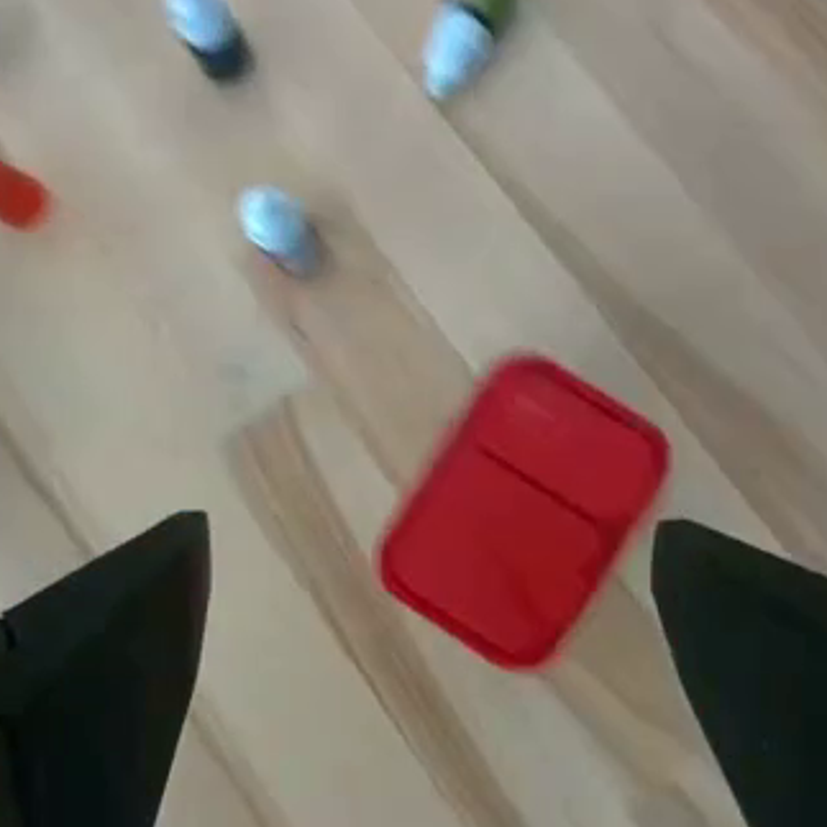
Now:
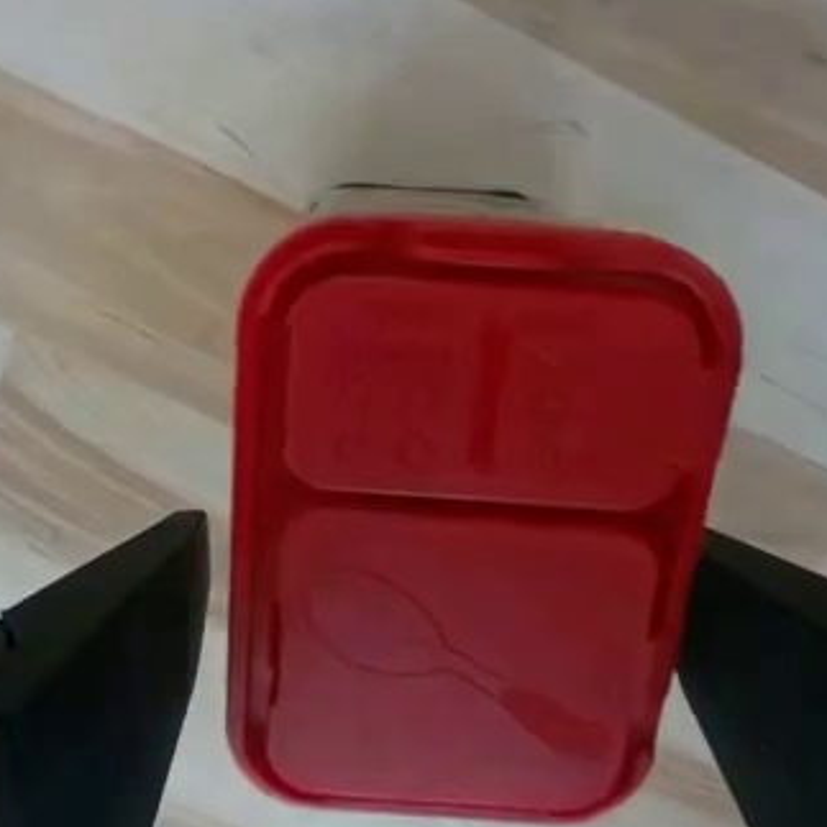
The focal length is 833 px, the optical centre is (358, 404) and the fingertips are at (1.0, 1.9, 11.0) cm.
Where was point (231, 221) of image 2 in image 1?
[449, 378]
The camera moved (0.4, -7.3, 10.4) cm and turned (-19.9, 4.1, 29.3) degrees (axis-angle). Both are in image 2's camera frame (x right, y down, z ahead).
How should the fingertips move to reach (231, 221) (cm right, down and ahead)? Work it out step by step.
In image 1: (449, 378)
Lens distortion: small
With the camera's turn undone = (449, 378) rotated by (19.9, -4.1, -29.3) degrees = (293, 56)
Shift in y = 56 - 221 = -165 px
Pixels from centre = 56 - 404 = -348 px
Depth = (focal length × move down - pixels from centre × move ahead) / shift = (833 × (-7.3) - (-348) × 10.4) / (-165) = (-6080.9 - (-3619.2)) / (-165) = -2461.7 / (-165) = 14.9 cm
Right of the camera = (x - centre x) × depth / focal length = (231 - 358) × 14.9 / 833 = -2.3 cm
Down from the camera = (y - centre y) × depth / focal length = (221 - 404) × 14.9 / 833 = -3.3 cm
From the fingertips = (right, down, depth) - fingertips = (-2.3, -3.3, 14.9) - (1.0, 1.9, 11.0) = (-3.3, -5.2, 3.9) cm
Between the fingers? no
